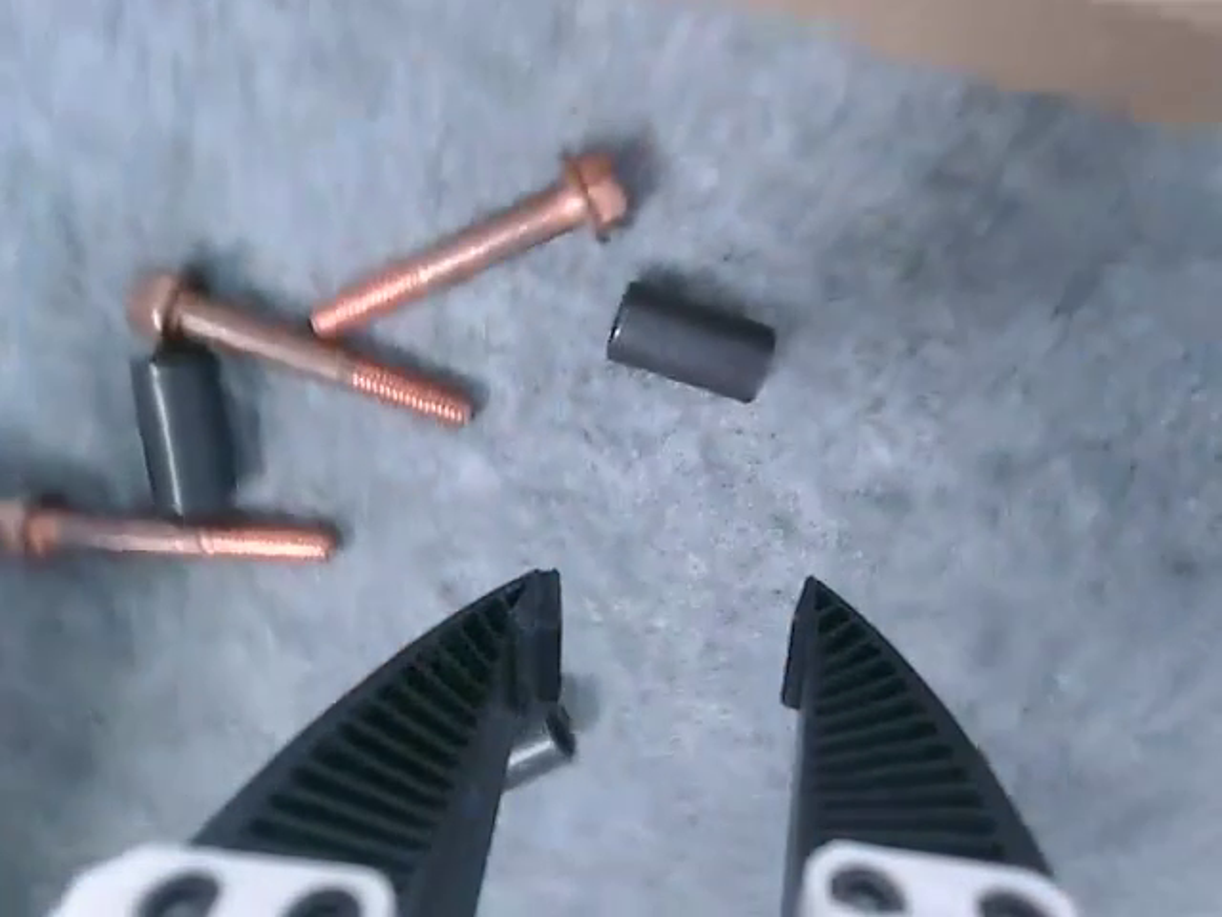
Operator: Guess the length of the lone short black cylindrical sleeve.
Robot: 1.4 inches.
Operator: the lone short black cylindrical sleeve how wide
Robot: 0.7 inches.
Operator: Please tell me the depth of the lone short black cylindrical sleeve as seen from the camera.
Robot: 7.2 inches.
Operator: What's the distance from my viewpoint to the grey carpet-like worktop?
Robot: 8.1 inches.
